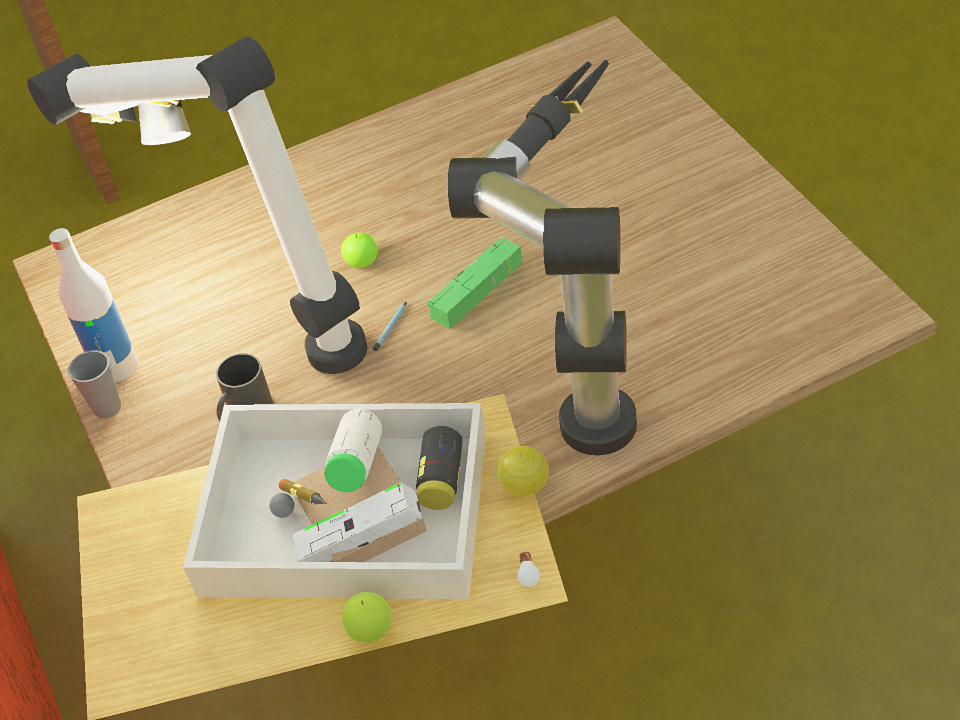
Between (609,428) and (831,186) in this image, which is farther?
(831,186)

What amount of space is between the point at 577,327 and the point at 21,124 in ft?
7.887

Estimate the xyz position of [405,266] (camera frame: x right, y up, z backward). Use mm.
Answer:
(-128, 161, -2613)

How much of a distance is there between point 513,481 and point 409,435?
0.215 metres

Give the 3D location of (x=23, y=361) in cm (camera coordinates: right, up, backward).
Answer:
(-103.2, -0.3, -342.7)

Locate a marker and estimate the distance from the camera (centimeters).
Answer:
(301,492), 221.3 centimeters

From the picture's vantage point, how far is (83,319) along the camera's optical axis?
239.2 cm

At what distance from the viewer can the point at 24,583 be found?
9.881 ft

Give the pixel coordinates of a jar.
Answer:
(352, 450)

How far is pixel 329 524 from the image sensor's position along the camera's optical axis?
2.172 m

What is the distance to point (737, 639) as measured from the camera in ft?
9.018

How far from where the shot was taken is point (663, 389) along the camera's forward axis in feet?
7.756

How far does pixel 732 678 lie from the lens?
8.850 ft

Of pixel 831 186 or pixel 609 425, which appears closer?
pixel 609 425

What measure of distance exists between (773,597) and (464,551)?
906mm

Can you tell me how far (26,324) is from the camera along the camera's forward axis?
3507mm

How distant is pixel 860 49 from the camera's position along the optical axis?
3.838 metres

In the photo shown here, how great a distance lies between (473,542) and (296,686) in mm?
755
